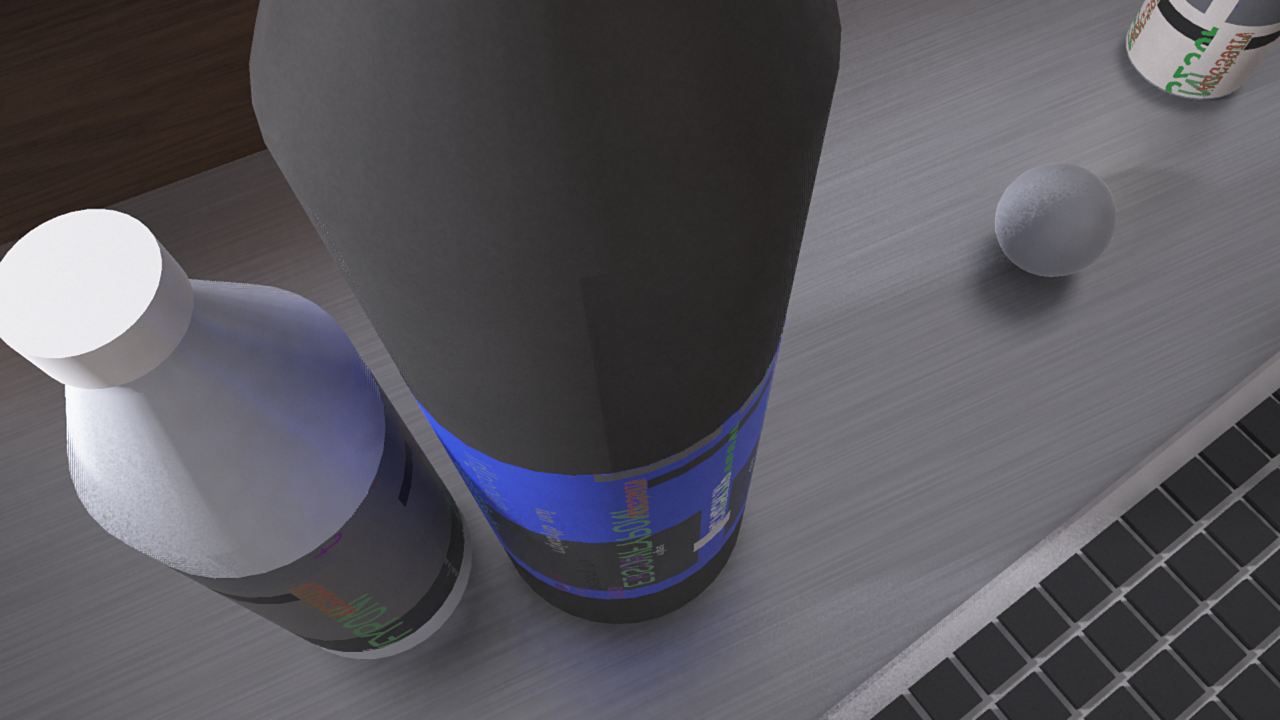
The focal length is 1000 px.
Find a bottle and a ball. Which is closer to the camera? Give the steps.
Bottle: pixel (236, 438), depth ≈ 20.2 cm
Ball: pixel (1055, 219), depth ≈ 35.9 cm
Depths: 20.2 < 35.9
Answer: bottle
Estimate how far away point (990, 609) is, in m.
0.324
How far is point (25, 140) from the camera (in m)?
0.487
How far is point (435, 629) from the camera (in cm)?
33.9
